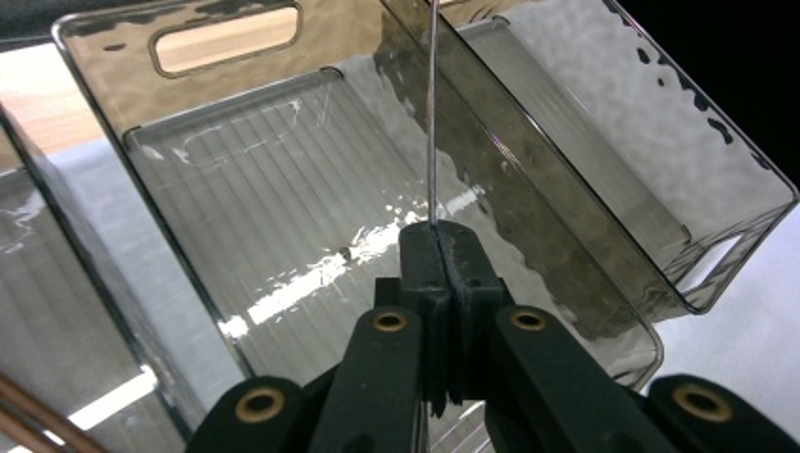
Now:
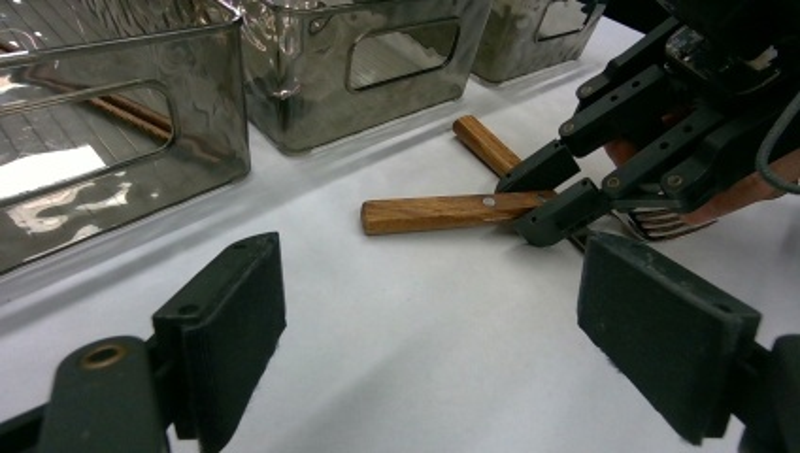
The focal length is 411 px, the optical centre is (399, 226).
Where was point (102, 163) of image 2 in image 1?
out of view
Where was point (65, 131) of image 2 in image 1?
out of view
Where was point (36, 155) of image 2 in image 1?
out of view
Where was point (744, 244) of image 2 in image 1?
out of view
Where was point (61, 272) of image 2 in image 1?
out of view
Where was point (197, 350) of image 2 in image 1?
on the gripper
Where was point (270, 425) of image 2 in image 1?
out of view
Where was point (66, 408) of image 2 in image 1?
on the gripper
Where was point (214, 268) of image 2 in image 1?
on the gripper
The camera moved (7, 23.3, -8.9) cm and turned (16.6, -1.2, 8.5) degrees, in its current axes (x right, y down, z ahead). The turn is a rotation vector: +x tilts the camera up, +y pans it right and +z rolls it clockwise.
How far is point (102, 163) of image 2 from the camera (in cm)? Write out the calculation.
In image 1: out of view, so can't triangulate
Depth by eye ≈ 19.0 cm
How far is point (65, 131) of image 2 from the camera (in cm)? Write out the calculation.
In image 1: out of view, so can't triangulate
Depth by eye ≈ 20.0 cm
